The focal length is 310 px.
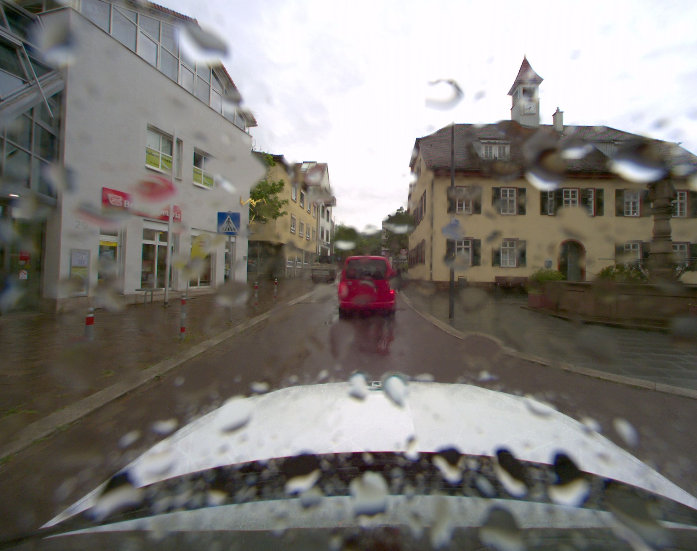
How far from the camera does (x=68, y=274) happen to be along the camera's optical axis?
31.6 ft

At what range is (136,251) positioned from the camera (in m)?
11.5

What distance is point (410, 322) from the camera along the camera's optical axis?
819cm

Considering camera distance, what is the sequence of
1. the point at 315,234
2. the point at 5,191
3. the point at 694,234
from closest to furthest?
1. the point at 5,191
2. the point at 694,234
3. the point at 315,234

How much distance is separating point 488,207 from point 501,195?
15.1 ft

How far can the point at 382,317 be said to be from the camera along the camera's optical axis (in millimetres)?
8703

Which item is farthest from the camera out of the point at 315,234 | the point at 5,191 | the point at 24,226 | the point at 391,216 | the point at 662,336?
the point at 315,234

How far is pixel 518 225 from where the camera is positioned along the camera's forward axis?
1714cm

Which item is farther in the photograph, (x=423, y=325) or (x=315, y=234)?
(x=315, y=234)

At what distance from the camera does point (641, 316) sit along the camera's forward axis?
23.2 ft

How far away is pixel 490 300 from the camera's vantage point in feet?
56.7

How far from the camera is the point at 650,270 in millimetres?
8713

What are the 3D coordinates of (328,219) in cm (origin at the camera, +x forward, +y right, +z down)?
(4955, -291, -894)

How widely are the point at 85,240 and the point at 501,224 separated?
1839 centimetres

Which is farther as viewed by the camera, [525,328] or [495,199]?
[495,199]

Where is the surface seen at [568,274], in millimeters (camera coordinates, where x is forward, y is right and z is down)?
(17074, 13145, -70)

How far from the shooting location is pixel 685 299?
6.48m

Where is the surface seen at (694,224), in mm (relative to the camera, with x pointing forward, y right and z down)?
(15991, 20190, -2890)

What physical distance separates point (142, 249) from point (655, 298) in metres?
15.6

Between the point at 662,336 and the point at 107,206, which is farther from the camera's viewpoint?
the point at 107,206

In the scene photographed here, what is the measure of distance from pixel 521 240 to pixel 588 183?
5.21 m

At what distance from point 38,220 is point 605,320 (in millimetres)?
15867

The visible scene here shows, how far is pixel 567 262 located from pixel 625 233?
3.36 meters
